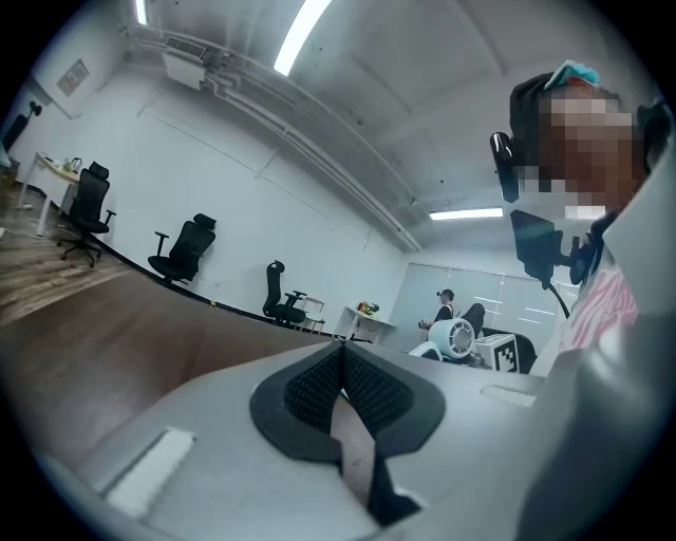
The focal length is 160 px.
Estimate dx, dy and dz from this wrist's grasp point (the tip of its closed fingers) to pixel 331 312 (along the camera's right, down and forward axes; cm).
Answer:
(-19.4, 88.2, 303.9)

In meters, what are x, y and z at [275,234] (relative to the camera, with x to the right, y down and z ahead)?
(-1.052, -0.521, 2.435)

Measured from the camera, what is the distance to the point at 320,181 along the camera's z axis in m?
2.772

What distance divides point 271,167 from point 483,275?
4304mm

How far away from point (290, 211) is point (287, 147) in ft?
3.929

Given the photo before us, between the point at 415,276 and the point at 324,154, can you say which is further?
the point at 415,276

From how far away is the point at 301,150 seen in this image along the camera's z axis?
213.2cm

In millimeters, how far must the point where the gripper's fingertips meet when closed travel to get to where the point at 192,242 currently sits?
2452

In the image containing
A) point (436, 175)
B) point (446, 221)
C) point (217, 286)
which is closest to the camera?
point (217, 286)

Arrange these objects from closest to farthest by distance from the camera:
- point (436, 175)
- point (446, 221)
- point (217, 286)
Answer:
point (217, 286) → point (436, 175) → point (446, 221)

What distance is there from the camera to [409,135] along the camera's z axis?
2137 millimetres

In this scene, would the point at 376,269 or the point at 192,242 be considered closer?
the point at 192,242

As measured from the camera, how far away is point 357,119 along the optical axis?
2232 mm

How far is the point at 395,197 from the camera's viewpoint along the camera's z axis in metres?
3.393

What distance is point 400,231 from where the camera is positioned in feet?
11.143

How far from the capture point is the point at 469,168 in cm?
205.9

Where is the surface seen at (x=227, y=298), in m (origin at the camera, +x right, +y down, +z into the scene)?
(-1.726, 0.495, 2.117)

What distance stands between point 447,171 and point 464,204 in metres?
0.889

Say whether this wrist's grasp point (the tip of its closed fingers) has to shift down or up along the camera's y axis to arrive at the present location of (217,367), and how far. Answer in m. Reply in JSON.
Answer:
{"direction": "down", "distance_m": 0.199}

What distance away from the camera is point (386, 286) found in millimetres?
3958

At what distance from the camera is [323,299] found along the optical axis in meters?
3.031

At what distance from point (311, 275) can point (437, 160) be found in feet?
10.318

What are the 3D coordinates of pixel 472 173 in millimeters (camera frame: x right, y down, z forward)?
(2356, -1650, 2105)

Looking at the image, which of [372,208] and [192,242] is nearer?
[192,242]

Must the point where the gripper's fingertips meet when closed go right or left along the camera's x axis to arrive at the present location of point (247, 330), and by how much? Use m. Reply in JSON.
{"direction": "left", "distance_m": 0.379}

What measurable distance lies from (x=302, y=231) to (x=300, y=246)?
0.261 m

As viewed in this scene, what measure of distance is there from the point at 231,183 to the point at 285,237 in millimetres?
1204
